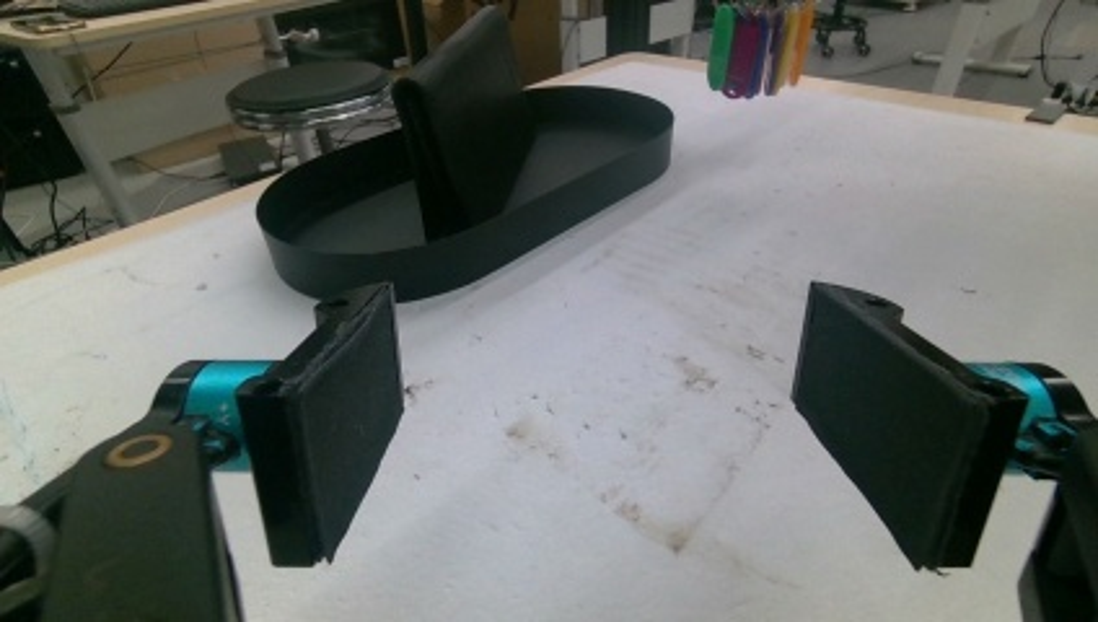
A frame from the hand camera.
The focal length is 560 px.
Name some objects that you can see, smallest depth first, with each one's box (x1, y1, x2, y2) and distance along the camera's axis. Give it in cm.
black oval tray: [256, 86, 673, 301]; 36.0 cm
black round stool: [225, 60, 391, 132]; 102.6 cm

